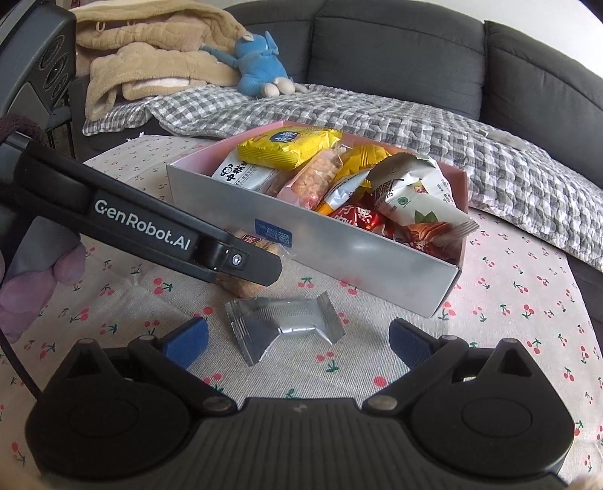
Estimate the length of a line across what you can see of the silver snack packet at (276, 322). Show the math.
Real span: about 5.6 cm
Opposite edges: (234, 334), (334, 308)
Span in pixels = sqrt((334 - 234)^2 + (334 - 308)^2) = 103 px
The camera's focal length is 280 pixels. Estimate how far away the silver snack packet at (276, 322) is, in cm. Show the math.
Depth = focal length * real span / span in pixels = 280 * 5.6 / 103 = 15.2 cm
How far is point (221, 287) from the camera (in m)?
0.177
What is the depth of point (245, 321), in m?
0.144
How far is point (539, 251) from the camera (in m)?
0.243
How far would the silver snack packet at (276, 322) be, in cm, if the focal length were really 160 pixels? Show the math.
Depth = focal length * real span / span in pixels = 160 * 5.6 / 103 = 8.7 cm
